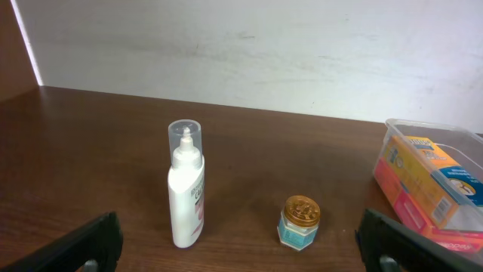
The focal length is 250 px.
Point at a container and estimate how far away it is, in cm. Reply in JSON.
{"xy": [428, 170], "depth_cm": 29.6}
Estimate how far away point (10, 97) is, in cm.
57.2
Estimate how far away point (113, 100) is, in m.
0.598
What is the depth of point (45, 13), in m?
0.569
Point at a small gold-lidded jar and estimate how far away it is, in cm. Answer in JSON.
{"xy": [297, 227], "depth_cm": 26.3}
